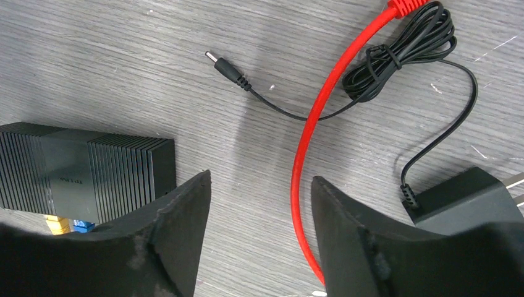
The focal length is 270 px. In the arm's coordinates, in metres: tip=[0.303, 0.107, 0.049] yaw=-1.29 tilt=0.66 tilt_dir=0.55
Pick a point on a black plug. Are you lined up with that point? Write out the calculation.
Black plug: at (470, 201)
Going straight down, the gripper lands at: (270, 160)
Gap right in the picture ≈ 0.114 m
Gap up in the picture ≈ -0.009 m
Picture right, in the arm's axes = (cos(yaw), sin(yaw)) = (cos(-1.29), sin(-1.29)) = (0.277, -0.961)
Picture up, in the arm's axes = (-sin(yaw), cos(yaw)) = (0.961, 0.277)
Move = gap right × picture right + gap up × picture up = 0.114 × (0.277, -0.961) + (-0.009) × (0.961, 0.277) = (0.023, -0.112) m
Goal = tip + move = (0.303, 0.107) + (0.023, -0.112) = (0.326, -0.005) m
Length of the move = √(0.023² + (-0.112)²) = 0.114 m
Lined up (within 0.02 m)? 0.114 ≥ 0.02, so no
